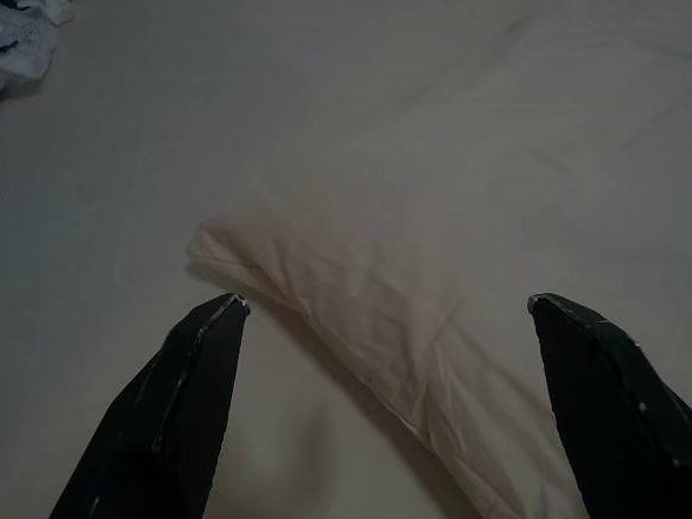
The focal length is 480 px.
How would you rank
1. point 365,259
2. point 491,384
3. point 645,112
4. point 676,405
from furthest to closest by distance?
point 645,112
point 365,259
point 491,384
point 676,405

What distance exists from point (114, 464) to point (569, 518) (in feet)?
0.733

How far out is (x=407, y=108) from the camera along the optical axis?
1.117 ft

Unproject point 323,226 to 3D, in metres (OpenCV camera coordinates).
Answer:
(-0.014, -0.021, 0.295)

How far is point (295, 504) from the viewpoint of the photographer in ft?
1.059

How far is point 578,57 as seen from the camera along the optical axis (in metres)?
0.368

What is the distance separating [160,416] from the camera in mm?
69

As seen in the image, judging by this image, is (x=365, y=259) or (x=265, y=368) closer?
(x=365, y=259)

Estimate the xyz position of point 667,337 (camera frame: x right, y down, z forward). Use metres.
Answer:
(0.165, 0.040, 0.240)

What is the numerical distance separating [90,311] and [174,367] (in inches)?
16.47

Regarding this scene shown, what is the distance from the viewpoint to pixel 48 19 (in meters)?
0.752

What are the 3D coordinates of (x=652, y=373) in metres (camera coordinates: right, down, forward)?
(0.048, 0.018, 0.074)

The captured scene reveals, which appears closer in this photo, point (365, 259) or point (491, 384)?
point (491, 384)

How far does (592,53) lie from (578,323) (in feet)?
1.197

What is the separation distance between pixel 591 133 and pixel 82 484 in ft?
1.120

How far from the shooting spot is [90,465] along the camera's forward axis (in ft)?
0.209

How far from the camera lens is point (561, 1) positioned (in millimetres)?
437

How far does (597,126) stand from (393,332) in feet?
0.668

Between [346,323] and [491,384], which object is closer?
[491,384]

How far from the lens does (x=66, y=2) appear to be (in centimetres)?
77.5

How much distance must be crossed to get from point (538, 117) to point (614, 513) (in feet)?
0.985

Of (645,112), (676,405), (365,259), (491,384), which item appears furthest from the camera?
(645,112)

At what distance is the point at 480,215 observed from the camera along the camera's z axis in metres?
0.275
